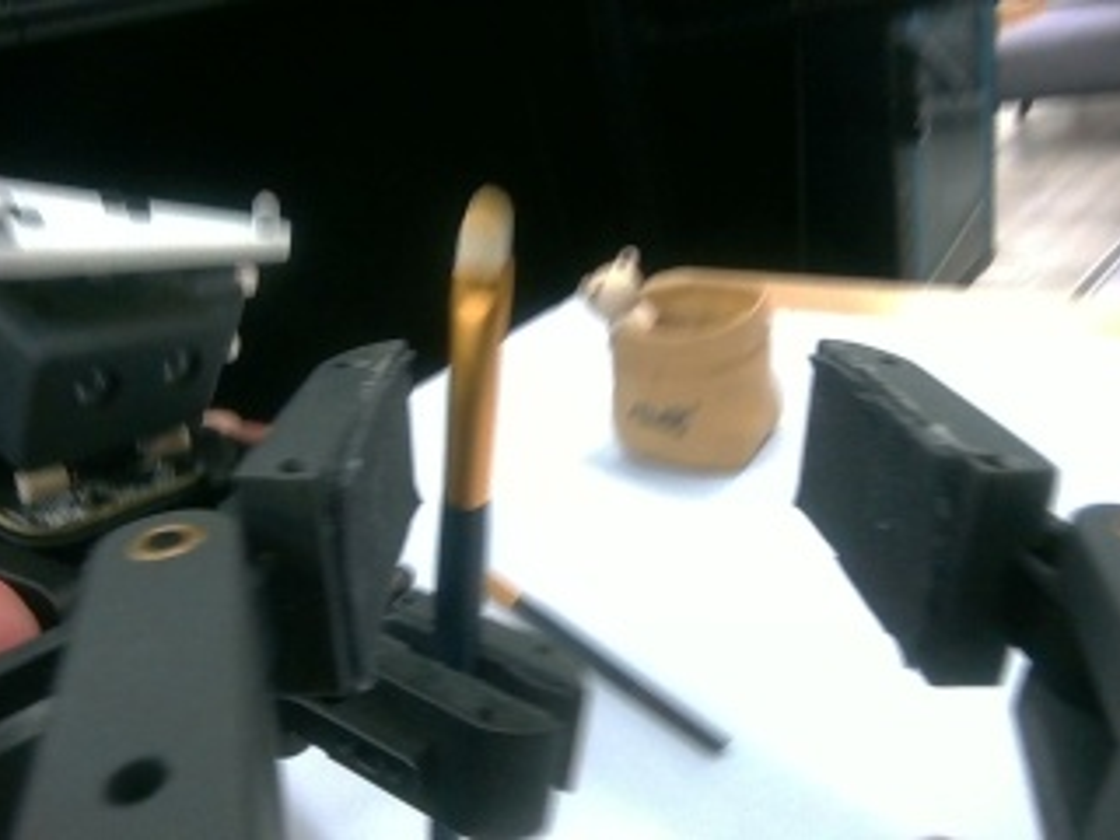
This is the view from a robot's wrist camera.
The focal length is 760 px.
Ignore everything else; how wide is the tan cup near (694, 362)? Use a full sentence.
To grasp the tan cup near (694, 362), the gripper must open about 7.4cm.
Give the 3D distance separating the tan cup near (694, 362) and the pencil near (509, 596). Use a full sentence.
The segment joining the tan cup near (694, 362) and the pencil near (509, 596) has a length of 13.1cm.
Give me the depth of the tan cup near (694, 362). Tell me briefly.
The tan cup near (694, 362) is at a depth of 34.1cm.
